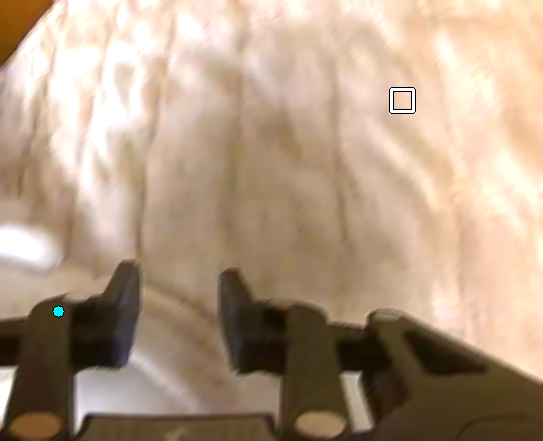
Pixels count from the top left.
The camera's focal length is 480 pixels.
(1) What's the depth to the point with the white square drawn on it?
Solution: Around 7.2 inches
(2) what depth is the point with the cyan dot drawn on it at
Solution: Around 3.5 inches
